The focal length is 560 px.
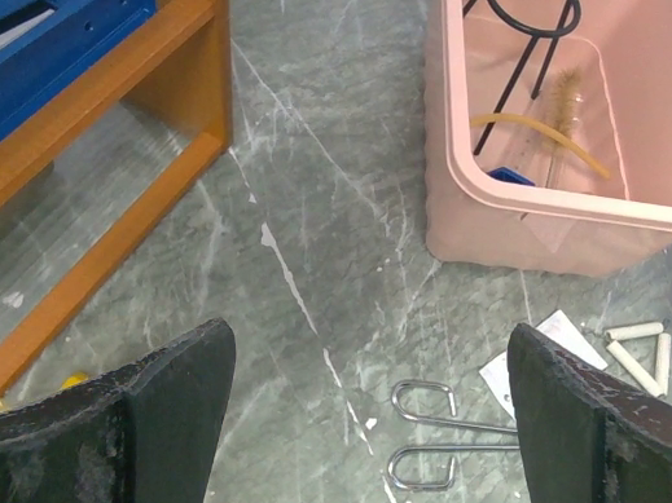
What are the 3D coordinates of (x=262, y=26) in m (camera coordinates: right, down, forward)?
(-0.069, -0.214, 0.546)

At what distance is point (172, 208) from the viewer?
45.0 centimetres

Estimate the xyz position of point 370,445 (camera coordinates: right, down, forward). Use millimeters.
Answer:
(25, 137, 391)

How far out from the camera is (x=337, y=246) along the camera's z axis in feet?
1.493

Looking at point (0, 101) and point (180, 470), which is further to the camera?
point (0, 101)

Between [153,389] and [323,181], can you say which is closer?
[153,389]

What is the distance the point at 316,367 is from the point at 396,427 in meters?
0.072

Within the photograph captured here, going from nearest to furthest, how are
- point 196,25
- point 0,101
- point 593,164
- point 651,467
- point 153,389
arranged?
point 651,467
point 153,389
point 0,101
point 196,25
point 593,164

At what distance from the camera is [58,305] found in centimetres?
38.4

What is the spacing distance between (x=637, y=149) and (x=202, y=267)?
1.242 feet

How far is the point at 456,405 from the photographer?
0.410 meters

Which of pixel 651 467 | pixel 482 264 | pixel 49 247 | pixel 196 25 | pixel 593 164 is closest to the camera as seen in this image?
pixel 651 467

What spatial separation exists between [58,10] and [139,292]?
0.654 feet

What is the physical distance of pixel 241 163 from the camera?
47.7cm

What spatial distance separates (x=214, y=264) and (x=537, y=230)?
23.9 cm

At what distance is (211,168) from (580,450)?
42.0 centimetres

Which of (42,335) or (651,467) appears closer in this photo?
(651,467)

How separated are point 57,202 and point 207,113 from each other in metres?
0.130

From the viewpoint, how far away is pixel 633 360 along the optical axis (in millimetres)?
434

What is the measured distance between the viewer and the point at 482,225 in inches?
14.88

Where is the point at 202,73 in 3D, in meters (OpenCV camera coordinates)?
(-0.089, -0.121, 0.391)

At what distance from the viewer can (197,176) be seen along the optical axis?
1.482 feet

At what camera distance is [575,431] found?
90 mm
